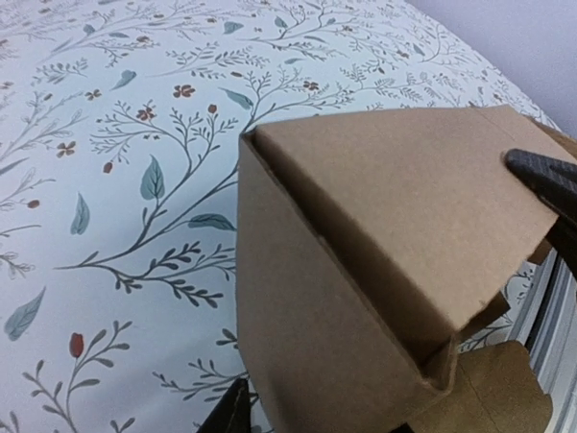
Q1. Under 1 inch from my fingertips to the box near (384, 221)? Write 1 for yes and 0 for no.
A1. 0

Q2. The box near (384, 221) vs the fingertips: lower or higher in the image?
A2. higher

